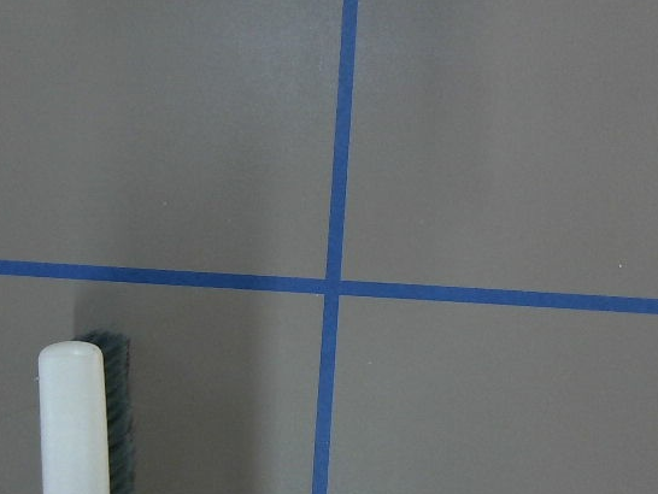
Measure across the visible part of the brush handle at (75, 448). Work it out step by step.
Actual size ~ 3.8 cm
Edges: (41, 450), (107, 447)
Size in the image = sqrt((107 - 41)**2 + (450 - 447)**2) = 66 px
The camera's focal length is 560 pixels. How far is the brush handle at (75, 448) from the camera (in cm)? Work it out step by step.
Depth = focal length * actual size / size in the image = 560 * 3.8 / 66 = 32.2 cm
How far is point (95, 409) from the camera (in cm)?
32.3
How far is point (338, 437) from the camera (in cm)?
36.8
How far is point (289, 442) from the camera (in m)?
0.369
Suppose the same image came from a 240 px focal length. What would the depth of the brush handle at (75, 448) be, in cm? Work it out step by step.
Depth = focal length * actual size / size in the image = 240 * 3.8 / 66 = 13.8 cm
